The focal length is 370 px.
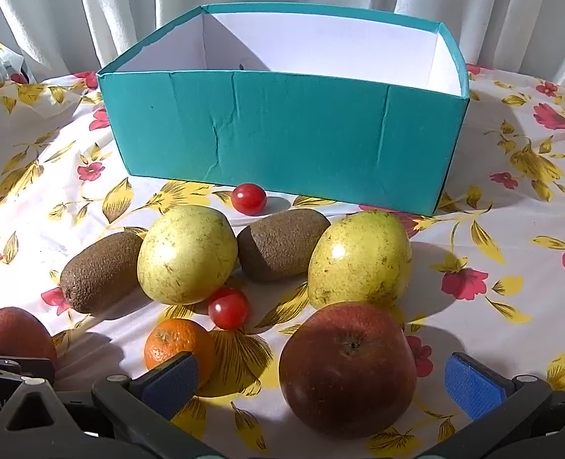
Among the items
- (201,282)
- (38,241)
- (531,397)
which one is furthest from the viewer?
(38,241)

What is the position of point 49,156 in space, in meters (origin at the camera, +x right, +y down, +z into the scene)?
(-0.280, -0.093, 0.386)

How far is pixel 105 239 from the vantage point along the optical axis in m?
0.25

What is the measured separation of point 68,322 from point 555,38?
2.542ft

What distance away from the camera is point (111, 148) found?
1.238 ft

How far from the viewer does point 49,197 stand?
1.082ft

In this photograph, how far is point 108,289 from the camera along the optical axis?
230 mm

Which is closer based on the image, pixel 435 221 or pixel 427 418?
pixel 427 418

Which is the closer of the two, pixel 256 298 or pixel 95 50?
pixel 256 298

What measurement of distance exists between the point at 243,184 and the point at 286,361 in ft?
0.52

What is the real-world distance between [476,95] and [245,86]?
1.170ft

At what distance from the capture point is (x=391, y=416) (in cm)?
15.7

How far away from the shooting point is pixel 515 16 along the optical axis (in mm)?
441

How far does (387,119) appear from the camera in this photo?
0.782 ft

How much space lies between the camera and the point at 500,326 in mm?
221

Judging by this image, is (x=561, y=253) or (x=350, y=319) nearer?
(x=350, y=319)

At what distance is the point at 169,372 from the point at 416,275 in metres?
0.20

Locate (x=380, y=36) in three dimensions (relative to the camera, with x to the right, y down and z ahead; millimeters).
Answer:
(104, -219, 374)

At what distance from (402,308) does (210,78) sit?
204 mm

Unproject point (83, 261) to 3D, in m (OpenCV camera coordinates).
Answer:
(-0.135, 0.019, 0.230)

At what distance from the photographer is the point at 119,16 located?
439 mm

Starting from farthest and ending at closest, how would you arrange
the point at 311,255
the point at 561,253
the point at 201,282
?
1. the point at 561,253
2. the point at 311,255
3. the point at 201,282

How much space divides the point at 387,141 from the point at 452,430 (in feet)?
0.63
